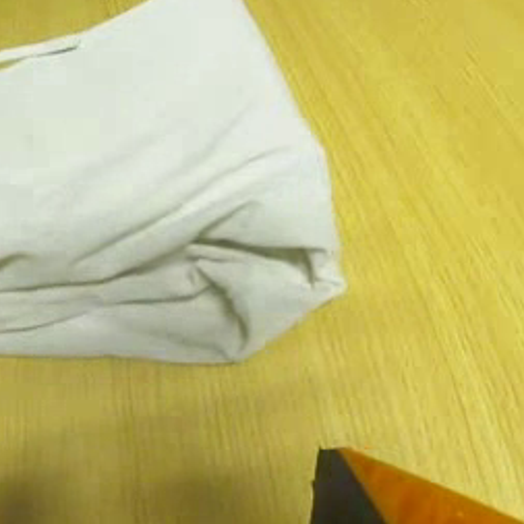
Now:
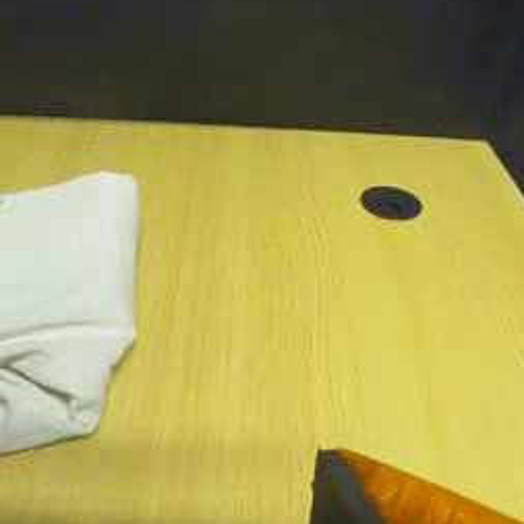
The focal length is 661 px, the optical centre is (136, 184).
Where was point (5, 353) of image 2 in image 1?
[196, 223]
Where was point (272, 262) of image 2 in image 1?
[409, 46]
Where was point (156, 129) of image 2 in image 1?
out of view
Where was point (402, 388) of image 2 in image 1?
out of view
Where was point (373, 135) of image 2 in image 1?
out of view
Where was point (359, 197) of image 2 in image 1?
out of view
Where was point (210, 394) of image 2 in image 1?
[442, 200]
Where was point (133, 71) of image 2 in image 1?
out of view
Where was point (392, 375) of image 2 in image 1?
out of view
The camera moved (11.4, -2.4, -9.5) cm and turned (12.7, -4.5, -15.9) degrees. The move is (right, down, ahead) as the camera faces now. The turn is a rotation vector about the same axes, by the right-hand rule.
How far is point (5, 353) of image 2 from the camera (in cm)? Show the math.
In image 1: (196, 223)
Lens distortion: too large to triangulate
Estimated depth ≈ 37.9 cm
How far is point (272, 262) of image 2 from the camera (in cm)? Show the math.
In image 1: (409, 46)
Lens distortion: too large to triangulate
Estimated depth ≈ 48.1 cm
